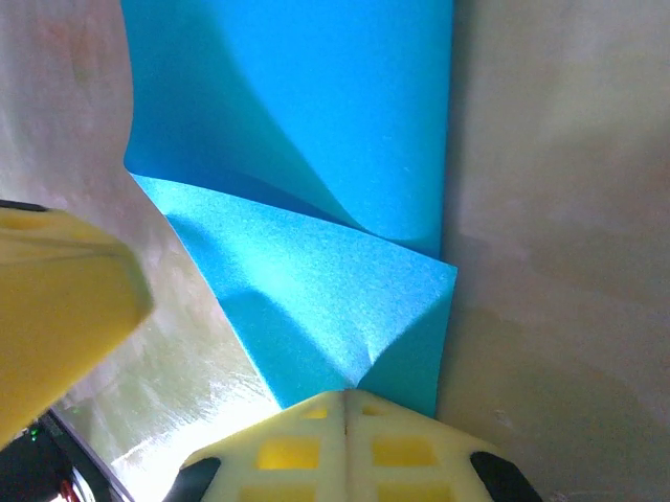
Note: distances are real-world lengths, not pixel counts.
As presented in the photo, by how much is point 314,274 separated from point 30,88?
0.17m

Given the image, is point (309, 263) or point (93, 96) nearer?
point (309, 263)

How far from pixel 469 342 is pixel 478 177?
0.03m

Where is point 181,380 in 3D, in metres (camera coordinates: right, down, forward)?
(-0.059, 0.049, 0.154)

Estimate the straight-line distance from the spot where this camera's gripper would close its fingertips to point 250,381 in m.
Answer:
0.04

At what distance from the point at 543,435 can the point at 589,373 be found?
1.5 centimetres

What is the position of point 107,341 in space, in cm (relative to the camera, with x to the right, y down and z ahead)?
(-4.1, 1.6, 7.1)

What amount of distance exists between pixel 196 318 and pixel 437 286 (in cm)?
9.0

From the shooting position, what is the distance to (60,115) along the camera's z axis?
158mm

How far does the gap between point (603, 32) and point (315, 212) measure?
2.06 inches

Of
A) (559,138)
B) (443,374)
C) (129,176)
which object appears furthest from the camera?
(129,176)

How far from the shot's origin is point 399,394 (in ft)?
0.27

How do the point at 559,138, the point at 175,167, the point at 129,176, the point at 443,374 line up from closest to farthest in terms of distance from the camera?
1. the point at 559,138
2. the point at 443,374
3. the point at 175,167
4. the point at 129,176

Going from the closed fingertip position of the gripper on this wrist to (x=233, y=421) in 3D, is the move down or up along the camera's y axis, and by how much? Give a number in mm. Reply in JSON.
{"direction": "down", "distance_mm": 20}

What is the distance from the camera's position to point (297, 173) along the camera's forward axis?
0.08 meters

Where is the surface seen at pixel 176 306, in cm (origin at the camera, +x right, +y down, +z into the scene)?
(-5.5, 1.9, 13.9)

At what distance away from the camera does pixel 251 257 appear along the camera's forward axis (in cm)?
9.8

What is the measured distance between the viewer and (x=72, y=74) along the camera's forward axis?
0.14 m

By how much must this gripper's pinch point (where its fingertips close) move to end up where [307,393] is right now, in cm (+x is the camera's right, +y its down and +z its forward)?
(-0.9, -0.1, 0.8)

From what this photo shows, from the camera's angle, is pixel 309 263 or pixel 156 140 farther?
pixel 156 140

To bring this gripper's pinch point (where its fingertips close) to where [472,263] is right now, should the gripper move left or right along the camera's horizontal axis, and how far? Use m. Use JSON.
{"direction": "right", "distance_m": 0.020}

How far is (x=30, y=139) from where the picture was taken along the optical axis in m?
0.19

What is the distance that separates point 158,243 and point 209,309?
0.03 metres

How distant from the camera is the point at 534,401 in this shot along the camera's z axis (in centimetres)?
6.5

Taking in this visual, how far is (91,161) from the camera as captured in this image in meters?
0.15

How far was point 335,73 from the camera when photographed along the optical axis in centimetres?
6.9

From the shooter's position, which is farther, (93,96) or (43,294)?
(93,96)
